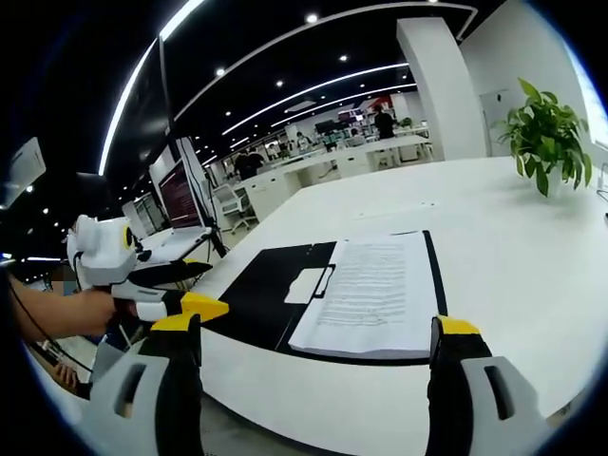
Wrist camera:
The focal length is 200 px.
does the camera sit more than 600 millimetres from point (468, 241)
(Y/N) N
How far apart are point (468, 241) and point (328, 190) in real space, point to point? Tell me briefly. About 781 millimetres, straight-line.
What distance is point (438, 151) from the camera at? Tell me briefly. Looks like 2303 millimetres.
